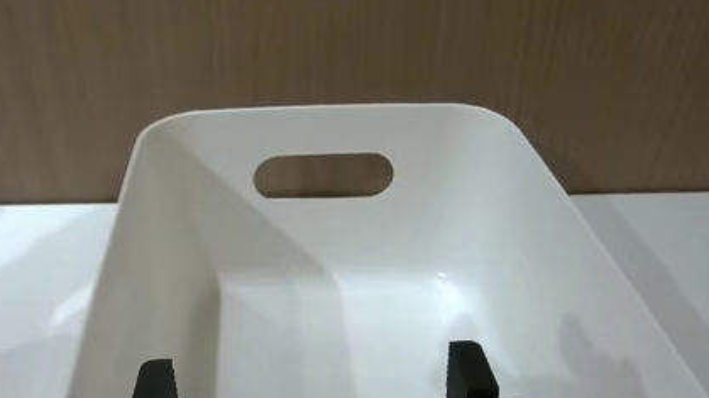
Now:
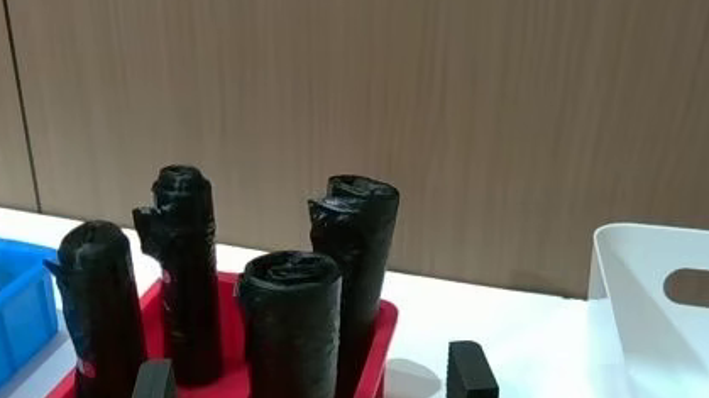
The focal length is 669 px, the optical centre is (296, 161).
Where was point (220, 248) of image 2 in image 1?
out of view
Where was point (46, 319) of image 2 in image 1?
out of view
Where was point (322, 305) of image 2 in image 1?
out of view
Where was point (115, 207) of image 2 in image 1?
out of view
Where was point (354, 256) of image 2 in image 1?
out of view
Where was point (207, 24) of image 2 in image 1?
out of view
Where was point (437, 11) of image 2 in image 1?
out of view
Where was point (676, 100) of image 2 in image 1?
out of view
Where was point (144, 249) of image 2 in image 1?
out of view
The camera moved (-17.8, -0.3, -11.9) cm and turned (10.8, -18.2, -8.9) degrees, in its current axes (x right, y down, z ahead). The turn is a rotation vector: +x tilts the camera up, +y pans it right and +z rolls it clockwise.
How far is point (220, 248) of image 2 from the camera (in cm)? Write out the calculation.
Same point in image 1: out of view, so can't triangulate
Depth by eye ≈ 69.6 cm
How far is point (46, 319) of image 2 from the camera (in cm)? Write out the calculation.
Same point in image 1: out of view, so can't triangulate
Depth by eye ≈ 53.5 cm
